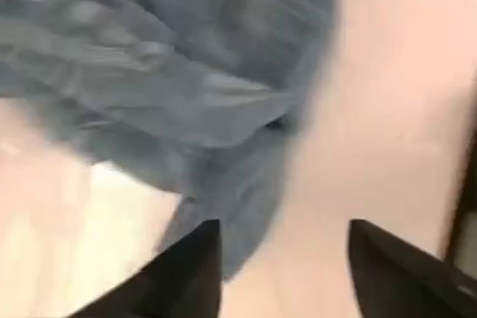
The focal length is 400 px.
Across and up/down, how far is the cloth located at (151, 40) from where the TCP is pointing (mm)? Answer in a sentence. Centering the claw on the cloth located at (151, 40) means moving it 97 mm to the left and 41 mm up.
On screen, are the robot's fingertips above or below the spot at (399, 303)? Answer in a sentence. In the picture, the robot's fingertips are above the spot at (399, 303).
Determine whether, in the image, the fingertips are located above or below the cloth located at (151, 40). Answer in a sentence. The fingertips appear below the cloth located at (151, 40) in the image.
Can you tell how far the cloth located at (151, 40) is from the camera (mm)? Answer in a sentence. In camera coordinates, the cloth located at (151, 40) has a depth of 359 mm.
